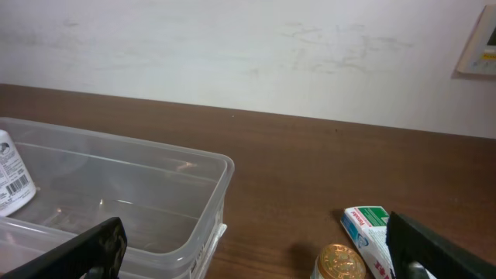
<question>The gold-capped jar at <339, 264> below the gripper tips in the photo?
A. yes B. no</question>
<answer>A</answer>
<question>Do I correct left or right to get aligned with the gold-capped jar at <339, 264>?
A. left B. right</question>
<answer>B</answer>
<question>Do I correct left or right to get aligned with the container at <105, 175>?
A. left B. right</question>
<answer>A</answer>
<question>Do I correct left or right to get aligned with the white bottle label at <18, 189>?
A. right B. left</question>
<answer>B</answer>
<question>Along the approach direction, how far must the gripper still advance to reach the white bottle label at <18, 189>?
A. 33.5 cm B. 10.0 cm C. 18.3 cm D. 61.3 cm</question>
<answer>C</answer>
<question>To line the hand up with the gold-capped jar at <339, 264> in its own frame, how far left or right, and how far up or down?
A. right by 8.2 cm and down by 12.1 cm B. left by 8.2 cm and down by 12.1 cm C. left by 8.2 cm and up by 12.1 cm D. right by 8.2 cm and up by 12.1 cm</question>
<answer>A</answer>
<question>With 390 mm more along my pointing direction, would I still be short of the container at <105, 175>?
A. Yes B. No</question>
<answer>B</answer>
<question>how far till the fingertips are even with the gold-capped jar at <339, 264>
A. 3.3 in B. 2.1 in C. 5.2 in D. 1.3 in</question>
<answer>A</answer>
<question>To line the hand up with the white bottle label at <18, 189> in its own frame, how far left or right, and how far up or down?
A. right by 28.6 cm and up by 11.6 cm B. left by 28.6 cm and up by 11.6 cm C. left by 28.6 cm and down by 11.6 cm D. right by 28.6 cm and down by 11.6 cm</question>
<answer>C</answer>
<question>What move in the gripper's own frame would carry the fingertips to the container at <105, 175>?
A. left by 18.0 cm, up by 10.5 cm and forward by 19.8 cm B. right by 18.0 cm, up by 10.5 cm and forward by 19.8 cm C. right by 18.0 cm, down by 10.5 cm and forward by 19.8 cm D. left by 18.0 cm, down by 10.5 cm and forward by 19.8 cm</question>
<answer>D</answer>
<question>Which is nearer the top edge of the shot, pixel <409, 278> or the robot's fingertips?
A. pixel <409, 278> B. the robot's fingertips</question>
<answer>B</answer>
